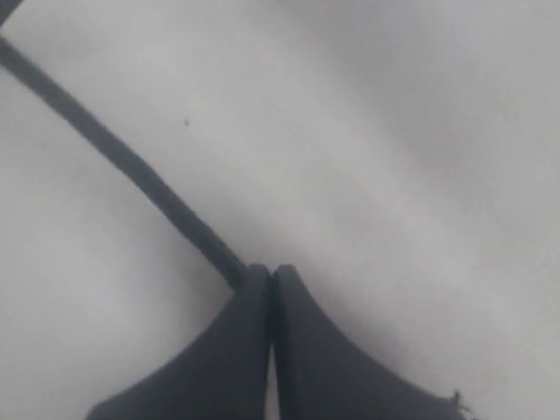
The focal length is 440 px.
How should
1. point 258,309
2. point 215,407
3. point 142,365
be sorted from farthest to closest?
point 142,365 > point 258,309 > point 215,407

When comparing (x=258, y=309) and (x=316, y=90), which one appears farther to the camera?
(x=316, y=90)

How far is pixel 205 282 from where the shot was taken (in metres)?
0.12

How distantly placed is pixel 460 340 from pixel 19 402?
11.8 cm

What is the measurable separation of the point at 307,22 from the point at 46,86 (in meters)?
0.08

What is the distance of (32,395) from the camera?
0.11m

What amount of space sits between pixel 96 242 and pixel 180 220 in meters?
0.02

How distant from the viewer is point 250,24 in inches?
5.23

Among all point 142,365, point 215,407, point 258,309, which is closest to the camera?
point 215,407

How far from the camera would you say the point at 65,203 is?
11.9 centimetres

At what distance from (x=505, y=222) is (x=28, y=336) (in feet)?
0.45

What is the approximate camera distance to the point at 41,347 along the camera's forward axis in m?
0.12

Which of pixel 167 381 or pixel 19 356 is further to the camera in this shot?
pixel 19 356

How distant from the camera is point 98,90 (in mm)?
125

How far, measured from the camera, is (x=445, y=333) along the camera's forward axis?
129mm

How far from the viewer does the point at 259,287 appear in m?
0.10

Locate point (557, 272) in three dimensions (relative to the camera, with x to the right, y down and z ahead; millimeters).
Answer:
(83, 19, 136)

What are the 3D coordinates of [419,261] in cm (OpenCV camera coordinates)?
(4.1, 1.5, 13.1)

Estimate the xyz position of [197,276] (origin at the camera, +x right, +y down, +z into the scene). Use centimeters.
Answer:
(-2.3, 1.8, 12.2)

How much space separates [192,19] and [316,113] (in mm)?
46

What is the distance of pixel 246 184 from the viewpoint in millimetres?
126

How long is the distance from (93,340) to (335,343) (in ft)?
0.23

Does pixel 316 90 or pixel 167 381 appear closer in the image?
pixel 167 381
